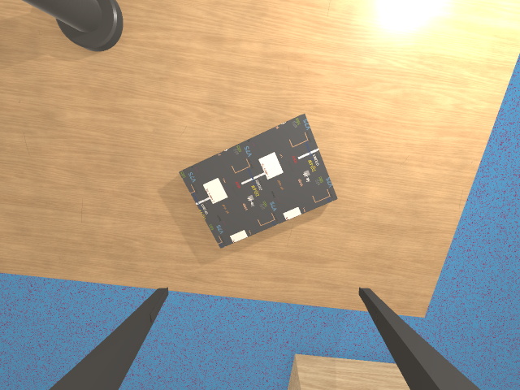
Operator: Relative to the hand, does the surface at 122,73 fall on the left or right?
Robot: left
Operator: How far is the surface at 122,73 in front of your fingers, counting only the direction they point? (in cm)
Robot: 30.3 cm
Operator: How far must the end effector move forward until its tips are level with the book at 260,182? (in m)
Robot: 0.289 m
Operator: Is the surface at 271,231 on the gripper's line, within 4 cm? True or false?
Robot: false
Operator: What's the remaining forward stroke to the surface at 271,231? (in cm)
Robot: 31.7 cm
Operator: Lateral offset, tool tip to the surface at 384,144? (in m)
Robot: right: 0.210 m
